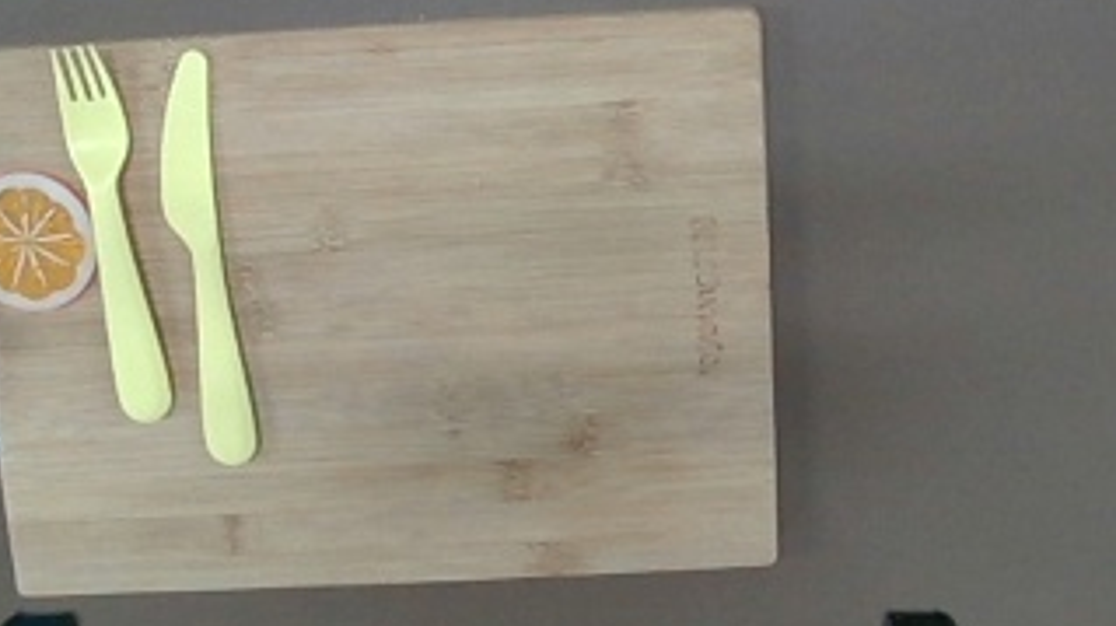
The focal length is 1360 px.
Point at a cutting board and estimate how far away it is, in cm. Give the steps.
Pixel: (495, 222)
Opposite edges: (368, 29), (394, 581)
Span in pixels = sqrt((394 - 368)**2 + (581 - 29)**2) = 553 px
True span ~ 23.6 cm
Distance = focal length * true span / span in pixels = 1360 * 23.6 / 553 = 58.0 cm
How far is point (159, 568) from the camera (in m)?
0.581
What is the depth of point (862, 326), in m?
0.574
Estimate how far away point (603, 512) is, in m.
0.573
